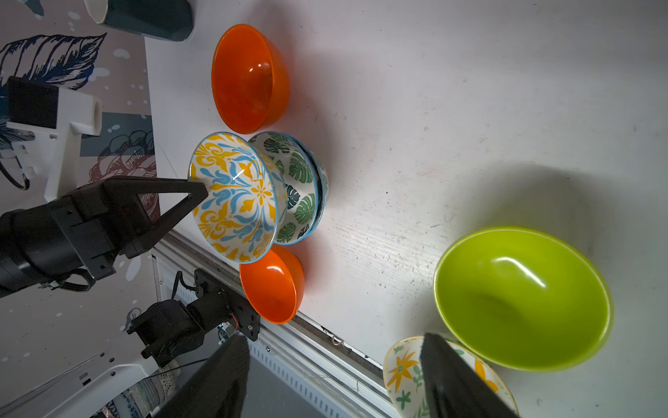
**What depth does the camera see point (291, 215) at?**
Approximately 257 mm.

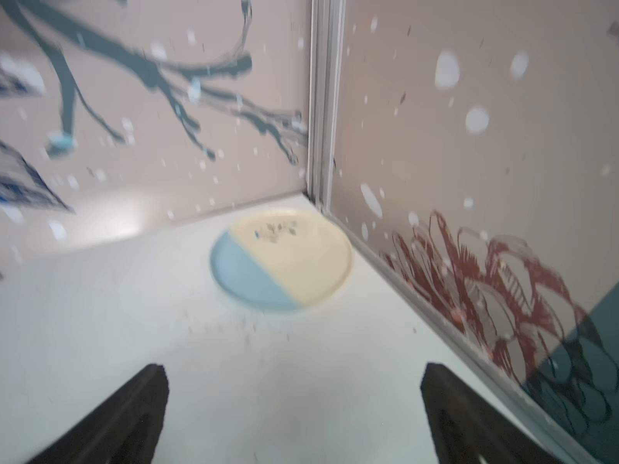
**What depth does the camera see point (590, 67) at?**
Approximately 206 mm.

